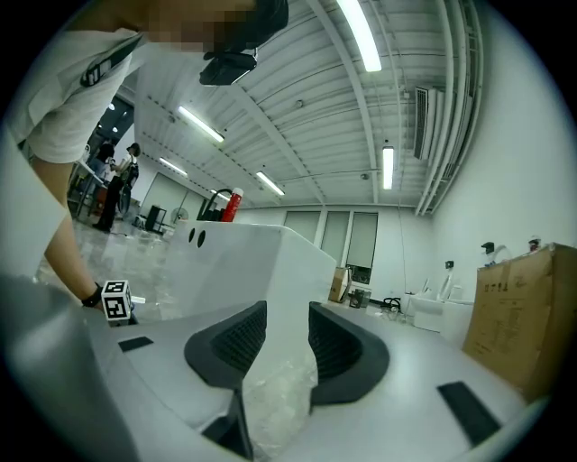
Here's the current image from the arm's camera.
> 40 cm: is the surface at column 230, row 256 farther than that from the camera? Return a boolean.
True
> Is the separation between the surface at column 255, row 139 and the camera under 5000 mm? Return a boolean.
True
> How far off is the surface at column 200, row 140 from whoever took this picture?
292.9 cm
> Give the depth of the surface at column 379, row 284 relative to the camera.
290.6 cm
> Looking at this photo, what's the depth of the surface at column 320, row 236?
427.5 cm
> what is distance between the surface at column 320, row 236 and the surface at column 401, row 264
241.8 cm
